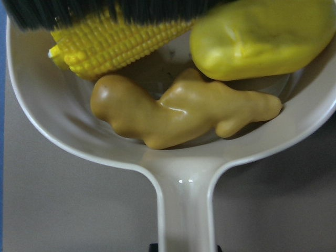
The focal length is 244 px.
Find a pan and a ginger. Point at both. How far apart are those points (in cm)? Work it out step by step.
Pan: pixel (183, 184), depth: about 15.4 cm
Ginger: pixel (178, 109), depth: about 16.9 cm
Gap in the image plane: about 4.8 cm
Depth gap = 16.9 - 15.4 = 1.5 cm
Straight-line distance = sqrt(gap in the image plane^2 + depth gap^2) = sqrt(4.8^2 + 1.5^2) = 5.0 cm
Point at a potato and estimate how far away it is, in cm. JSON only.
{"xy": [262, 39], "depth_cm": 14.3}
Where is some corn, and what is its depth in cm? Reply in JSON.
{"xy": [115, 44], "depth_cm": 15.9}
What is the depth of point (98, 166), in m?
0.207
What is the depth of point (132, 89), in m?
0.167
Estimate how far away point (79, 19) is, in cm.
14.0
